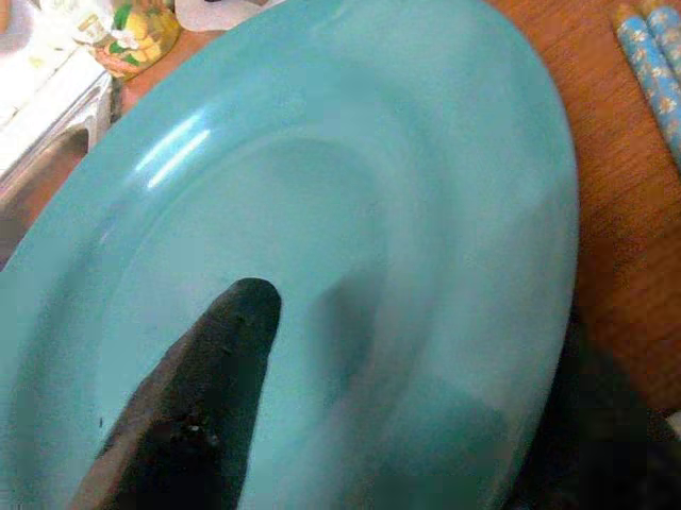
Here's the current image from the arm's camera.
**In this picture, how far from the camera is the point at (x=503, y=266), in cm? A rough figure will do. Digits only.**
8

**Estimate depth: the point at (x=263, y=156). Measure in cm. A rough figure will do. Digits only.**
18

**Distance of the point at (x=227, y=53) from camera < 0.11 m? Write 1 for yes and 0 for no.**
0

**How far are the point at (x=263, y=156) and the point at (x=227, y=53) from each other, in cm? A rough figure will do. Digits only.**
5

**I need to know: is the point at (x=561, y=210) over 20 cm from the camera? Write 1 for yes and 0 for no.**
0

